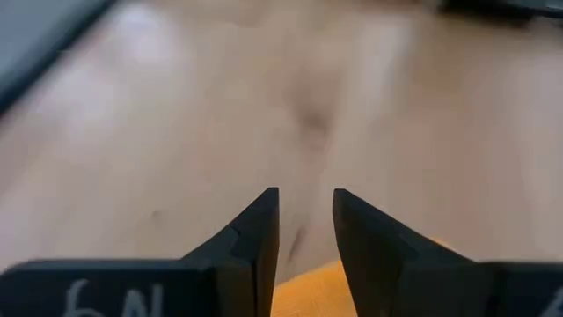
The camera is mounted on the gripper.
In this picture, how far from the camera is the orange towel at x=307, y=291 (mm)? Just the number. 147
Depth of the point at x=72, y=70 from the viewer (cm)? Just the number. 23.9
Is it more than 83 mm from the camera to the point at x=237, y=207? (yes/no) Yes
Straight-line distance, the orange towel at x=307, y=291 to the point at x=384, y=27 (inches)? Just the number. 9.6
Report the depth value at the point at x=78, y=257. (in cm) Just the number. 16.3
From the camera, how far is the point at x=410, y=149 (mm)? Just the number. 202
